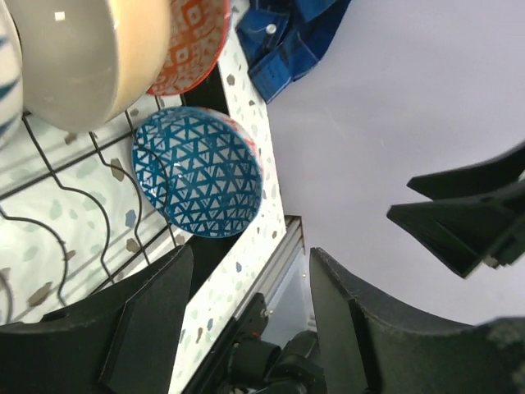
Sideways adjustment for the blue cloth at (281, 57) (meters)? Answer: right by 0.031 m
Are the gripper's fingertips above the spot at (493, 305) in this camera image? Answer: yes
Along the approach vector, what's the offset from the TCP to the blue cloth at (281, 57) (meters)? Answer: 0.377 m
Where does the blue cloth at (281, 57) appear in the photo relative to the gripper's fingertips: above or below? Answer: above
